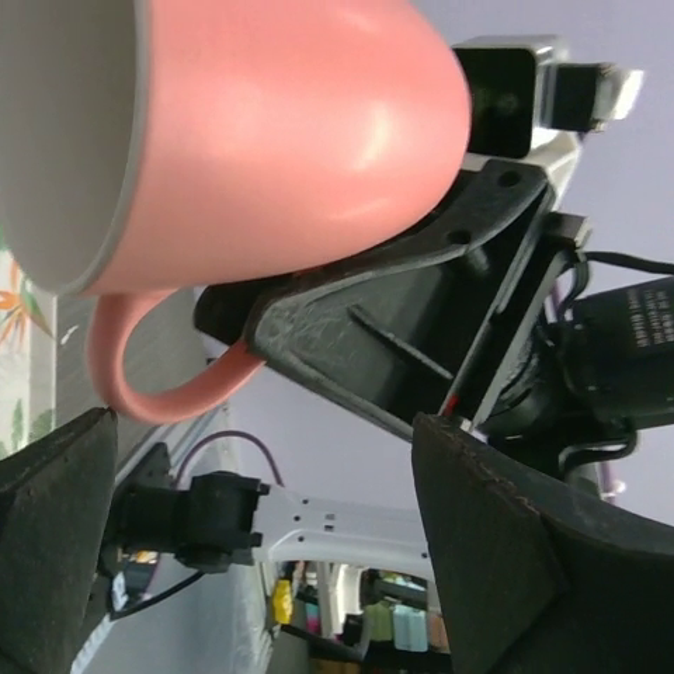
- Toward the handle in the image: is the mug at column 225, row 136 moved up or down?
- down
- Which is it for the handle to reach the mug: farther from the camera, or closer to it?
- closer
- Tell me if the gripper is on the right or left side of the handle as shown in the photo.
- right
